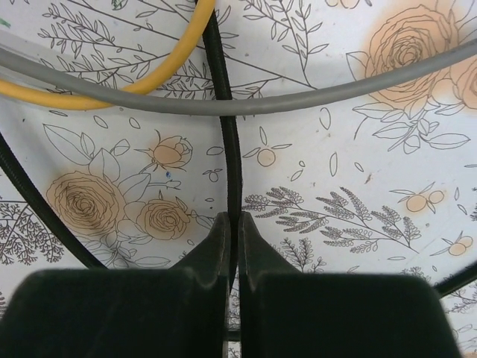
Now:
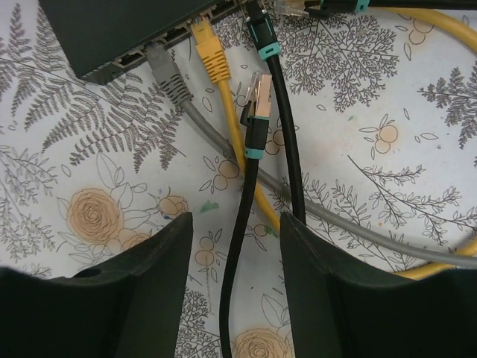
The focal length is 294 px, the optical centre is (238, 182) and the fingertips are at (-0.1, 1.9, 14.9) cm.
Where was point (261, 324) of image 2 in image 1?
[65, 167]
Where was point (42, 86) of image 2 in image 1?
out of view
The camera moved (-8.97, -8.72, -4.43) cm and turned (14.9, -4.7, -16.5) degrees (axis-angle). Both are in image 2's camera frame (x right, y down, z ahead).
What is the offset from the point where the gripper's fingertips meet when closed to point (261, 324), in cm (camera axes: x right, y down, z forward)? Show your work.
Match in image 1: (65, 167)
Lens distortion: small
Corrected for the turn = (65, 167) rotated by (-14.9, 4.7, 16.5) degrees = (96, 199)
Parallax in x = 96 − 261 = -165 px
Pixels from centre = 96 − 238 = -142 px
Depth = (focal length × move right − pixels from centre × move ahead) / parallax = (294 × (-8.97) − (-142) × (-4.43)) / (-165) = (-2637.18 − 629.06) / (-165) = -3266.24 / (-165) = 19.8 cm
Right of the camera = (x − centre x) × depth / focal length = (261 − 238) × 19.8 / 294 = 1.5 cm
Down from the camera = (y − centre y) × depth / focal length = (324 − 182) × 19.8 / 294 = 9.6 cm
From the fingertips = (right, down, depth) − fingertips = (1.5, 9.6, 19.8) − (-0.1, 1.9, 14.9) = (1.6, 7.7, 4.9) cm
Between the fingers? no
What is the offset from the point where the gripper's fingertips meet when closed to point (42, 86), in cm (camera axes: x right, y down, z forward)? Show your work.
Match in image 1: out of view, so can't triangulate
Estimated depth ≈ 18.6 cm
Right of the camera ≈ -12.6 cm
Down from the camera ≈ -6.1 cm
From the fingertips = (right, down, depth) − fingertips = (-12.6, -6.1, 18.6) − (-0.1, 1.9, 14.9) = (-12.5, -8.0, 3.7) cm
Between the fingers? no
